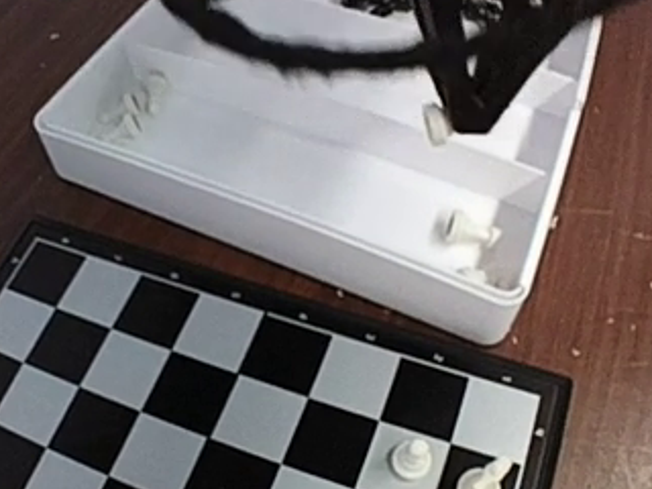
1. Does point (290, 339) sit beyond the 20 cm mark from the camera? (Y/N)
Y
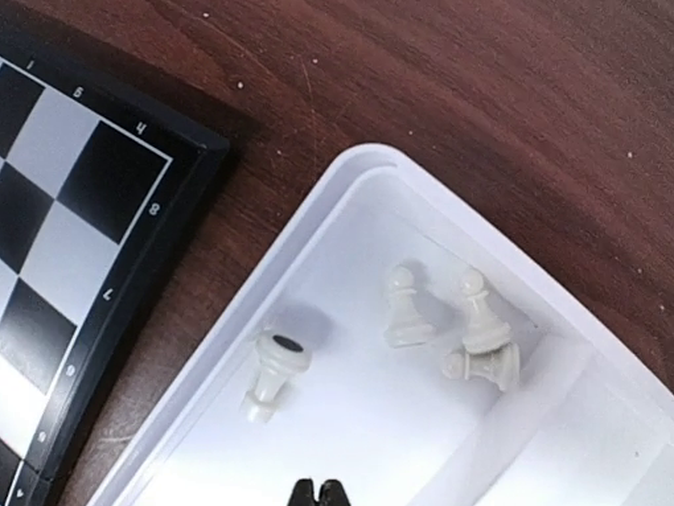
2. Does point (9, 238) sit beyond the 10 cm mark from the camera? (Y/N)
Y
